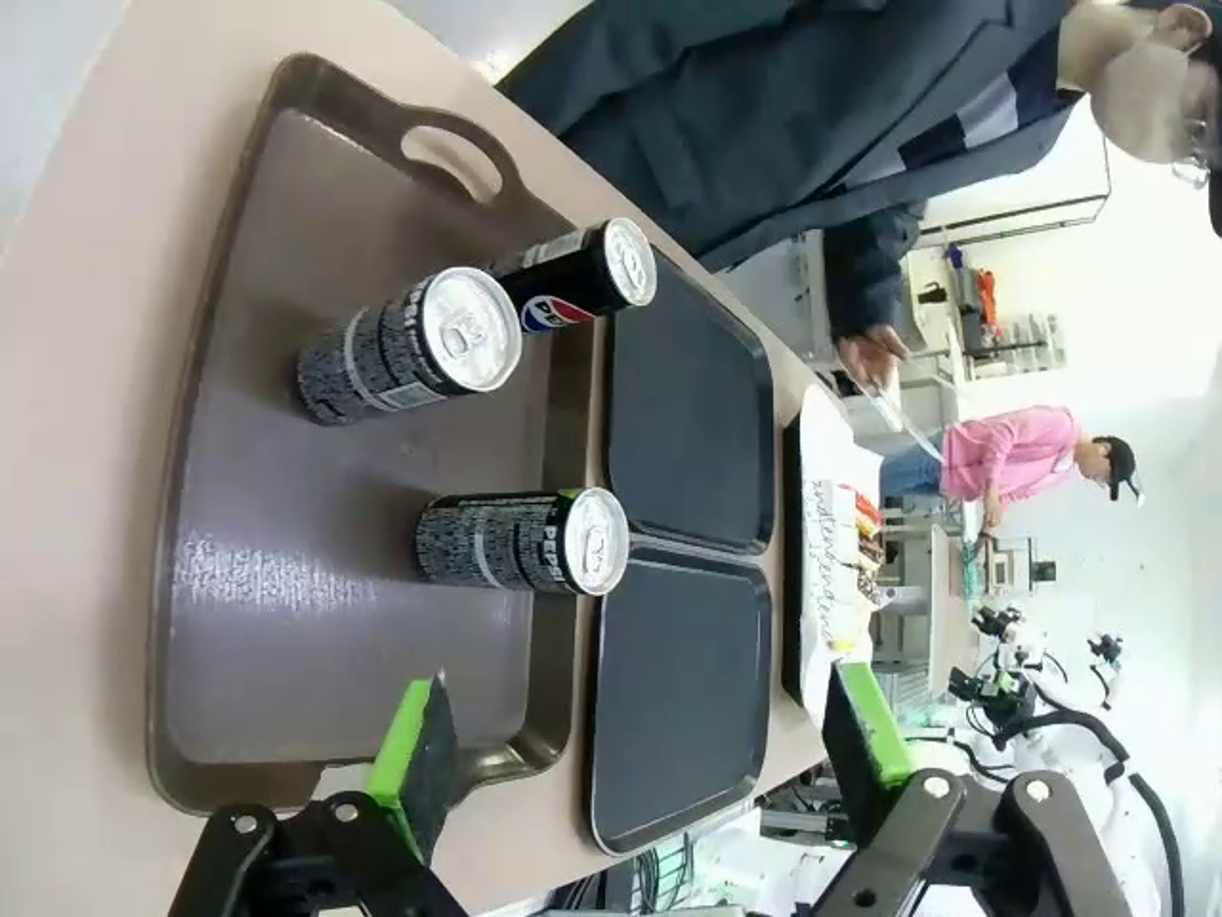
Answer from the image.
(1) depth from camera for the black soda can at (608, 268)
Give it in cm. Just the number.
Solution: 36.0
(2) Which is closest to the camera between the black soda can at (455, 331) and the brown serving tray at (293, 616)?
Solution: black soda can
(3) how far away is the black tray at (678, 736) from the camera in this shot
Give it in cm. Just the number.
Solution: 60.9
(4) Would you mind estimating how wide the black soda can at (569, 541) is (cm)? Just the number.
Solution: 4.7
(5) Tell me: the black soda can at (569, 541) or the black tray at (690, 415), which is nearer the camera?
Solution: black soda can
